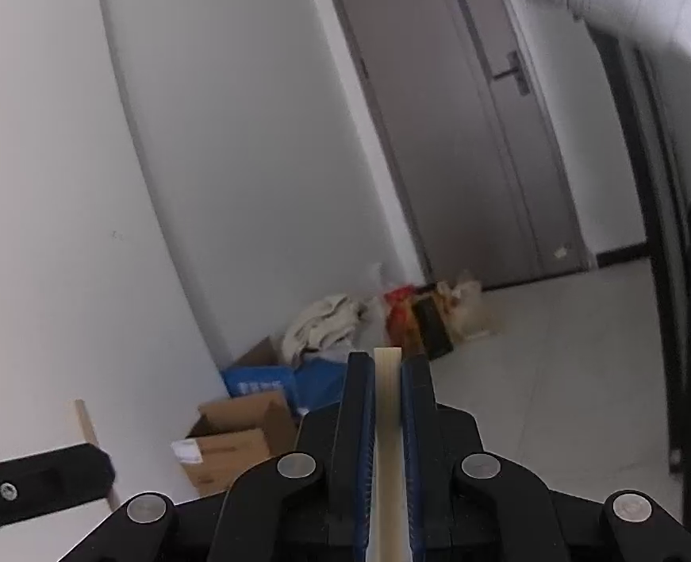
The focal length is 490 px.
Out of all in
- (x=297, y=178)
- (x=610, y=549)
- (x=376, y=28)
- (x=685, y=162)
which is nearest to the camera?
(x=610, y=549)

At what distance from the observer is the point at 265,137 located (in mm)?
1736

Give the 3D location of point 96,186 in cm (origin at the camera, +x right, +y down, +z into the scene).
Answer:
(-62.1, -21.9, 108.6)

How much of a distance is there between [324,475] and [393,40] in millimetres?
2453

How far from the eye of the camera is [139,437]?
1.066m

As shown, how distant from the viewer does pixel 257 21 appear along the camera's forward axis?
5.882 ft

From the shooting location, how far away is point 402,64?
87.68 inches

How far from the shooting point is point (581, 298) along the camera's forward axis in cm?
187.3

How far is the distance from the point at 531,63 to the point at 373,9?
0.840 metres

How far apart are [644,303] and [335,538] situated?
1.871 metres

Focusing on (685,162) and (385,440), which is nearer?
(385,440)

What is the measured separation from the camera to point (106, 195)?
1.111 metres

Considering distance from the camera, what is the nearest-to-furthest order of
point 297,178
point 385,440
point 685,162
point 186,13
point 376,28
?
point 385,440 < point 685,162 < point 186,13 < point 297,178 < point 376,28

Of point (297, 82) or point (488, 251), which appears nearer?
point (297, 82)

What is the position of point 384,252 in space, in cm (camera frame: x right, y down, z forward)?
(18.8, -13.6, 236.7)

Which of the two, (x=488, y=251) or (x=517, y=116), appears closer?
(x=517, y=116)

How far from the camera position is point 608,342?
145.6cm

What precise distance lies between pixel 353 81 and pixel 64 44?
5.171 feet

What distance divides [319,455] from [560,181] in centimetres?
227.2

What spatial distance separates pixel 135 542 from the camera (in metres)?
0.060

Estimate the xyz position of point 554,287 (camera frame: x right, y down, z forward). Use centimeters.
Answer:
(94.5, 4.1, 208.0)

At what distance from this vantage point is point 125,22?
1.221 m

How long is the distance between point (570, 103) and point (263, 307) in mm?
1571
